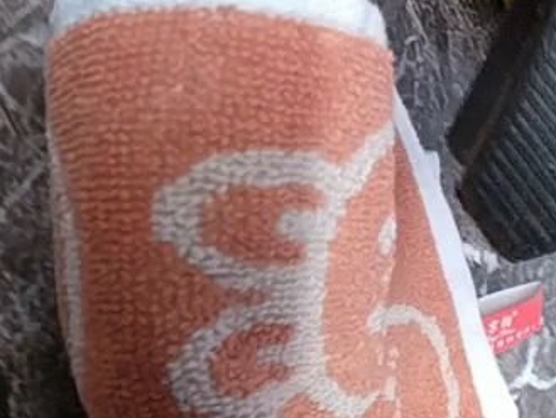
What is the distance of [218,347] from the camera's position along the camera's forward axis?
0.068 metres

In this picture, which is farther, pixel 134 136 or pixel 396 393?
pixel 396 393

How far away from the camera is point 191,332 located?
0.066 metres

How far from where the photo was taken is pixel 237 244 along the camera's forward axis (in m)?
0.068

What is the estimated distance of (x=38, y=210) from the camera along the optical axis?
10.2 cm

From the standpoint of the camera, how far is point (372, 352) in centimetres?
9.1

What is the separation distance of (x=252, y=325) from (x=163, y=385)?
0.013 m

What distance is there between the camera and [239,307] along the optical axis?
0.225 ft

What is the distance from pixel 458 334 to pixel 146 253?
4.26 inches

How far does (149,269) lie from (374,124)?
0.121 feet

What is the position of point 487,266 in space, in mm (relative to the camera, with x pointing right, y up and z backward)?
(77, -21, -202)

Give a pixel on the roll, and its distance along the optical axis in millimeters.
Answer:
(220, 278), 67 millimeters

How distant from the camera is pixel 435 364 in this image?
0.139m

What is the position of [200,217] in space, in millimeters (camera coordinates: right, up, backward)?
(-9, -1, -65)

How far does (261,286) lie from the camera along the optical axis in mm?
70

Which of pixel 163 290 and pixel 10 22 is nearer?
pixel 163 290

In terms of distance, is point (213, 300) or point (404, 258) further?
point (404, 258)
